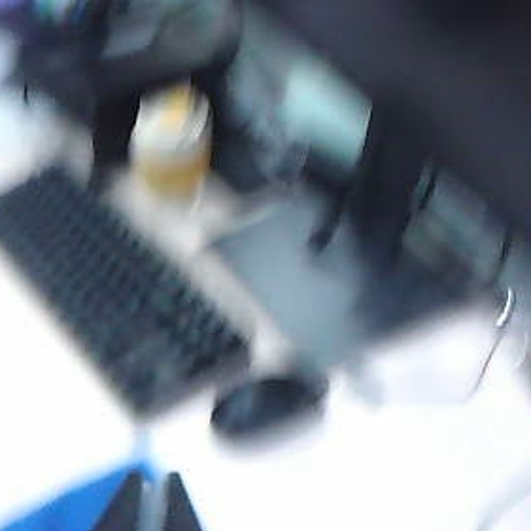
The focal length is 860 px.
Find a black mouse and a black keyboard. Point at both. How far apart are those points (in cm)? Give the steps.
Black mouse: pixel (269, 401), depth ~ 75.3 cm
Black keyboard: pixel (155, 339), depth ~ 80.5 cm
Offset in the image plane ~ 11.2 cm
Depth offset = 80.5 - 75.3 = 5.2 cm
Distance = sqrt(offset in the image plane**2 + depth offset**2) = sqrt(11.2**2 + 5.2**2) = 12.3 cm
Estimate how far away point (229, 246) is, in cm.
94.6
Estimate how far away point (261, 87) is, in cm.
112.4
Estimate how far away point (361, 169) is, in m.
0.885
